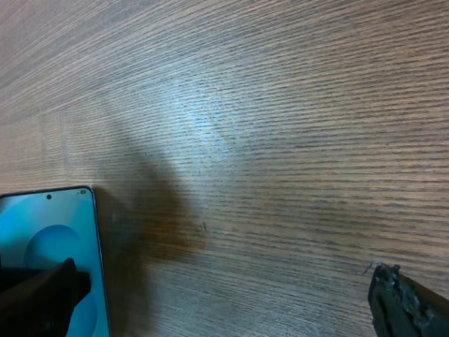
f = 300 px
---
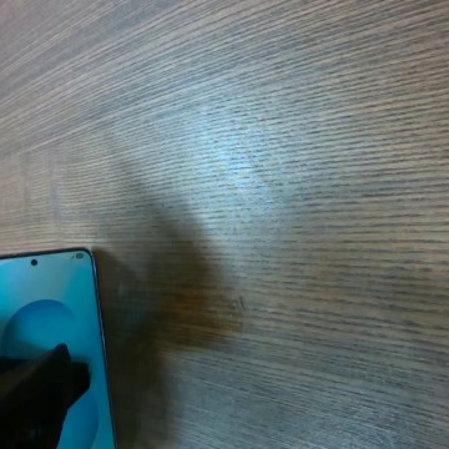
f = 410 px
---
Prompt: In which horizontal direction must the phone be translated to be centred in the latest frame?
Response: right

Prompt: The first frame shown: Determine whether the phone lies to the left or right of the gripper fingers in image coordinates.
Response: left

